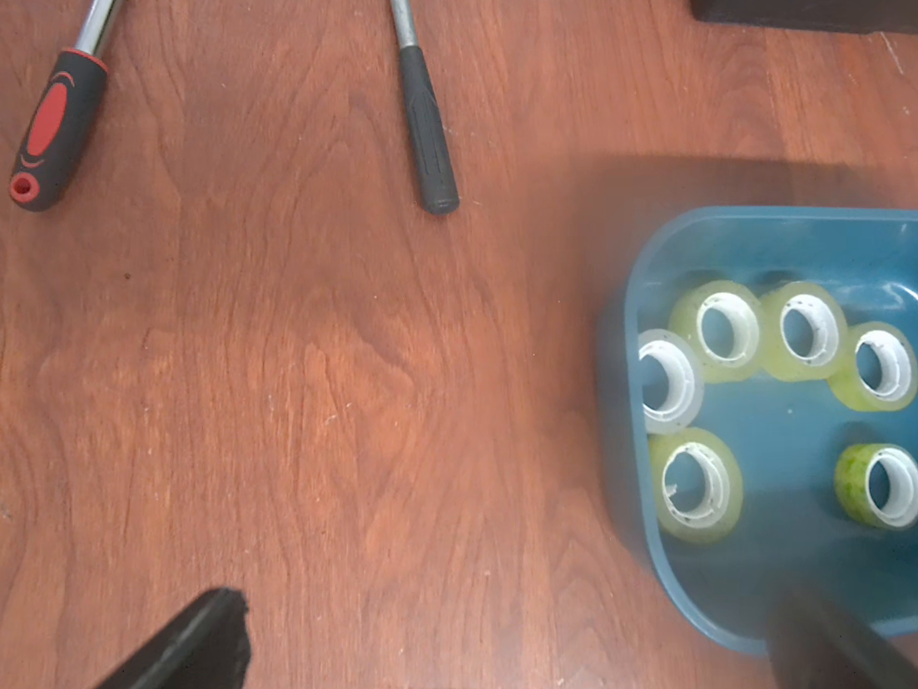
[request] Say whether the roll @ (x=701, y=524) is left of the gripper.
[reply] No
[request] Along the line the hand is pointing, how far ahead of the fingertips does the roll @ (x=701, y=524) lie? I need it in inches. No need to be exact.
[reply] 5 in
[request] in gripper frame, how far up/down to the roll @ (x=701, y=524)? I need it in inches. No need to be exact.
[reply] 5 in down
